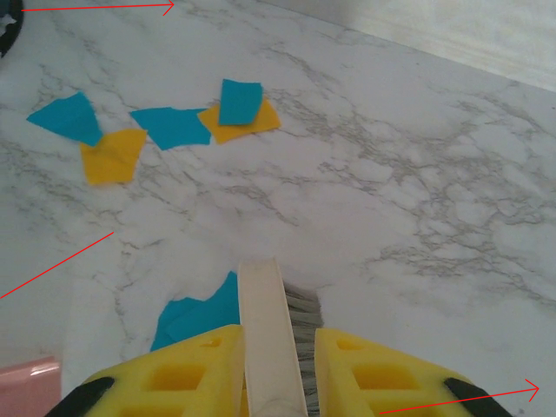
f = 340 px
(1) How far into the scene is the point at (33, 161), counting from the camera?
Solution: ~26.3 centimeters.
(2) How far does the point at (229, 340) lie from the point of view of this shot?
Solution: ~8.0 centimeters.
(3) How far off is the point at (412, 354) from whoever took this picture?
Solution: ~23.5 centimeters.
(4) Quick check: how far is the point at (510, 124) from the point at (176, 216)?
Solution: ~34.6 centimeters.
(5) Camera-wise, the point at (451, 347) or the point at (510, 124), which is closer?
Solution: The point at (451, 347).
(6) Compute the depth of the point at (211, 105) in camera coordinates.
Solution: ~31.1 centimeters.
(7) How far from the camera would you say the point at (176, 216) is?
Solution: ~25.8 centimeters.
